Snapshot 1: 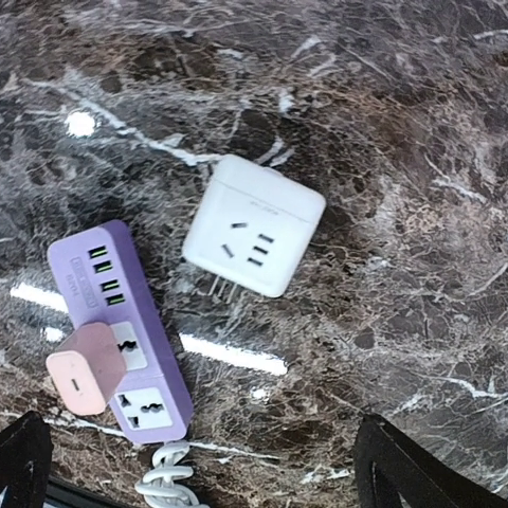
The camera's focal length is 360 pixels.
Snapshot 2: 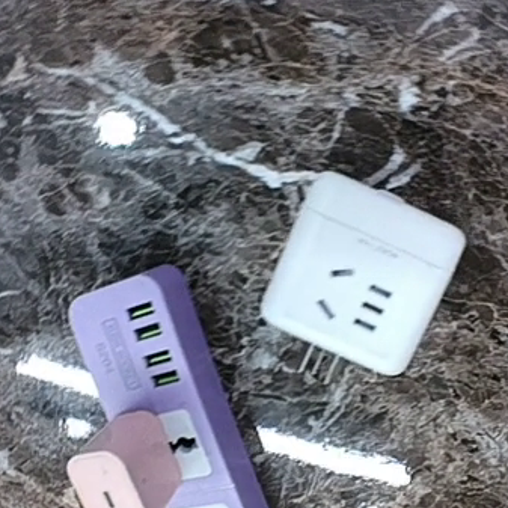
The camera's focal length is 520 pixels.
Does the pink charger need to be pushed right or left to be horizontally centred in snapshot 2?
Right.
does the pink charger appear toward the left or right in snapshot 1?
Left.
